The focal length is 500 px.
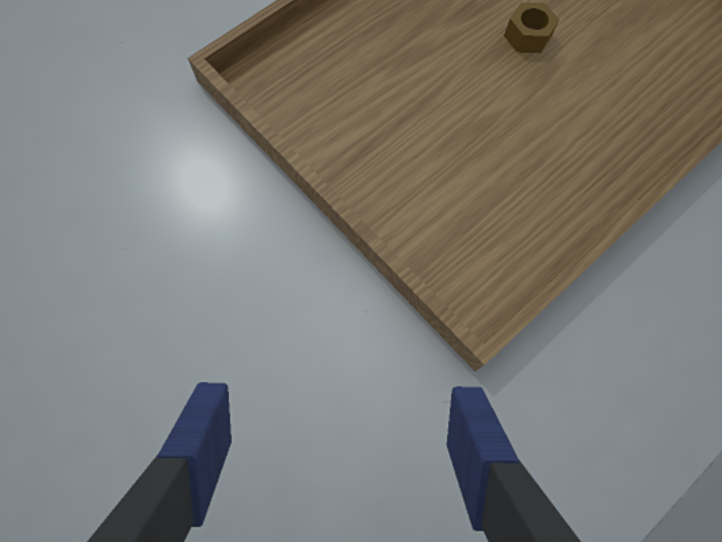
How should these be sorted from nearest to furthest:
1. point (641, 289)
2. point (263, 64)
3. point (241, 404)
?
point (241, 404), point (641, 289), point (263, 64)

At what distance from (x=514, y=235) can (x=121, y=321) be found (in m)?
0.21

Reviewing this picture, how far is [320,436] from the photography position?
0.777ft

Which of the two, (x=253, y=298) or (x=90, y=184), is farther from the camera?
(x=90, y=184)

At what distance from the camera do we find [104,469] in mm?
229

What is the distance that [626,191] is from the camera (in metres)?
0.28

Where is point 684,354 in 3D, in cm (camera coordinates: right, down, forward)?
(16.3, 4.2, 25.5)

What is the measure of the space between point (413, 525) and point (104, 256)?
0.21 metres

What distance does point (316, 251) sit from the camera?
10.65 inches

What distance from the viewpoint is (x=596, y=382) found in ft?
0.82

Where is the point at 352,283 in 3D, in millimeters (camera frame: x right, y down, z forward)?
(-5, 7, 264)

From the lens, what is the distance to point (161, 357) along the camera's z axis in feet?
0.82

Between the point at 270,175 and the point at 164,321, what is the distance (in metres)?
0.10

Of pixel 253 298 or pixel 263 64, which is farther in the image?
pixel 263 64

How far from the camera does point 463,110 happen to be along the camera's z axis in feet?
0.99

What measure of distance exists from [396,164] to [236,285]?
0.11m

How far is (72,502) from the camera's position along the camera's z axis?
0.735 ft
